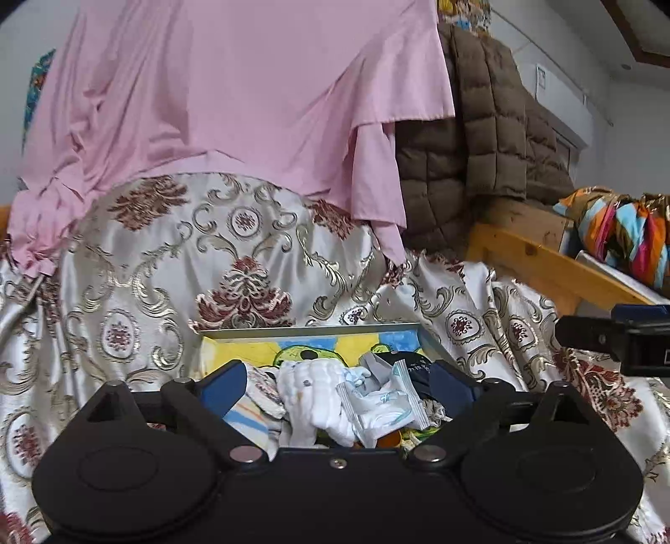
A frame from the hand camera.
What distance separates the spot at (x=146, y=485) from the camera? 4.2cm
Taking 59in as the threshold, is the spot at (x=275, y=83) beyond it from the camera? no
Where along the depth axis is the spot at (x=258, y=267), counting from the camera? 48.9cm
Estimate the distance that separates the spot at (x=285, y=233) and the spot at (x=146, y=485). 49.8cm
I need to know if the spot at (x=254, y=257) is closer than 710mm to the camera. yes
